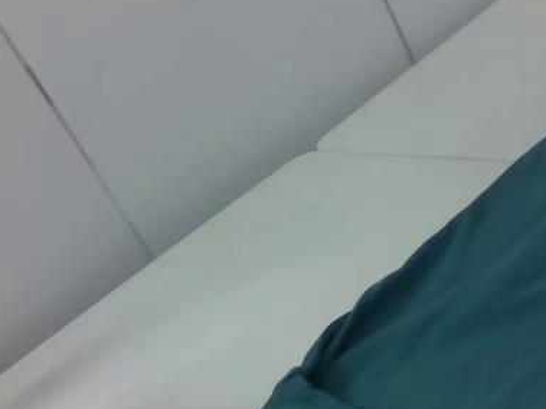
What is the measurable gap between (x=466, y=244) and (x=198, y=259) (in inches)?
13.23

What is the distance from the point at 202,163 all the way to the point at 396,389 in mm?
534

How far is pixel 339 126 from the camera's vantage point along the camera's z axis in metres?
0.99

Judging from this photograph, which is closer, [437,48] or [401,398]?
[401,398]

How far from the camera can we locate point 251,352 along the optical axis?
0.63 m

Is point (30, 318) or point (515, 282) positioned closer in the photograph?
point (515, 282)

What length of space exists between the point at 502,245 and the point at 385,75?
52.3 centimetres

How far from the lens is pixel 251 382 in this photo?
594mm

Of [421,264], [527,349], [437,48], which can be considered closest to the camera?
[527,349]

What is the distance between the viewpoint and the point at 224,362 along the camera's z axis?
641 millimetres

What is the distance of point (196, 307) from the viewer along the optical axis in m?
0.76

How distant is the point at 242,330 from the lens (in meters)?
0.67

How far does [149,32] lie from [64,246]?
0.24 m

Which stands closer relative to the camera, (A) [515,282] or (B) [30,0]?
(A) [515,282]

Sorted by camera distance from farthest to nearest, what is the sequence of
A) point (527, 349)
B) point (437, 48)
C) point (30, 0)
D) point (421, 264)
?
point (437, 48) → point (30, 0) → point (421, 264) → point (527, 349)

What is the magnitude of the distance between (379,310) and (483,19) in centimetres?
57.8

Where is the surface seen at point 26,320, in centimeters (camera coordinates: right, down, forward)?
(-25.9, 12.2, 92.0)

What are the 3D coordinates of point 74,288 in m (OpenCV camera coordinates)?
(-0.214, 0.091, 0.938)

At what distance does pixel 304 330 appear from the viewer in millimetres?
617

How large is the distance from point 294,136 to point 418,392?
57.4 centimetres

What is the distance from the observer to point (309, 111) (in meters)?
1.02

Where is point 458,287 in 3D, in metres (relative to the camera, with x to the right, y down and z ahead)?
(0.117, 0.052, 0.548)

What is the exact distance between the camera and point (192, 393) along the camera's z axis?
624mm
